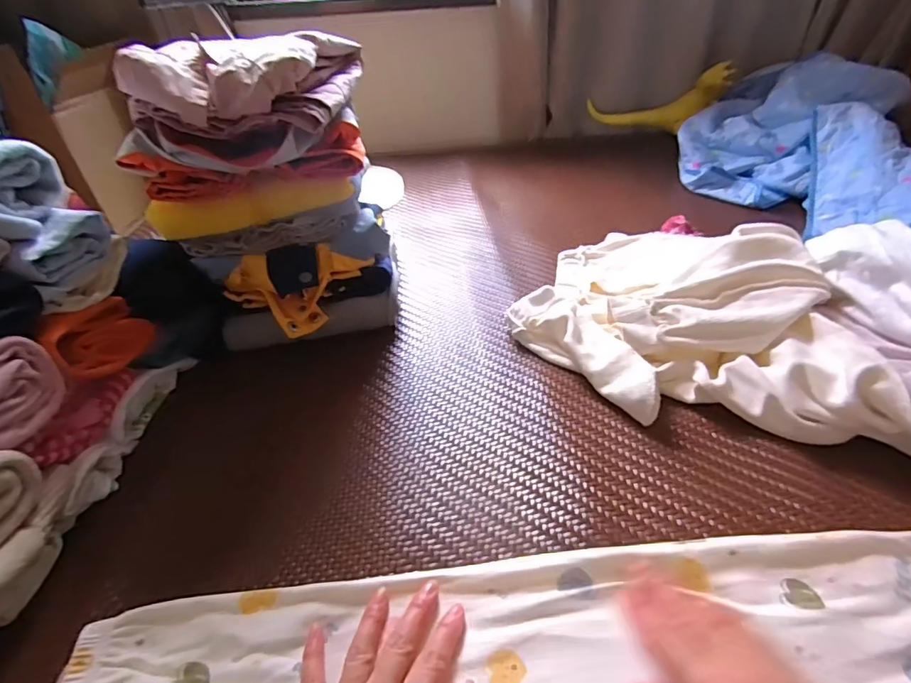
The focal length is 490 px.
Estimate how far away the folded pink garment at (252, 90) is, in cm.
53.4
